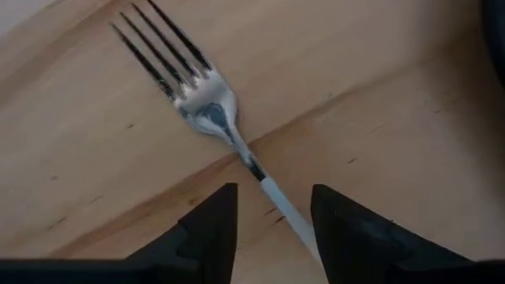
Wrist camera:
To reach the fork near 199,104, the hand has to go left.
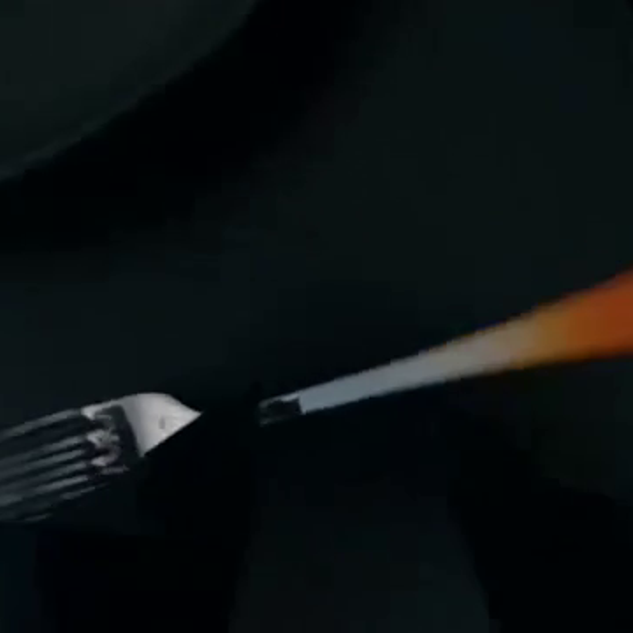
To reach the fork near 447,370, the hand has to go right.
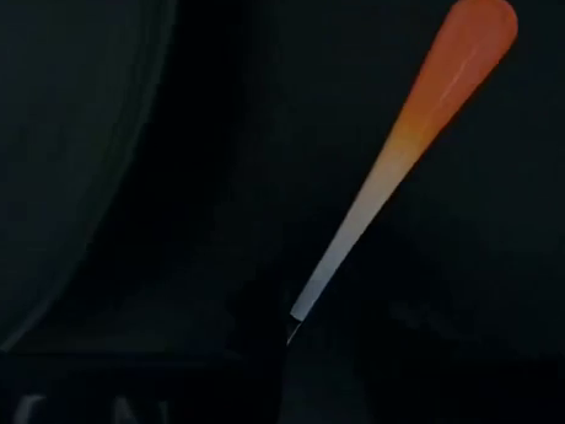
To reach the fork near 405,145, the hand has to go right.
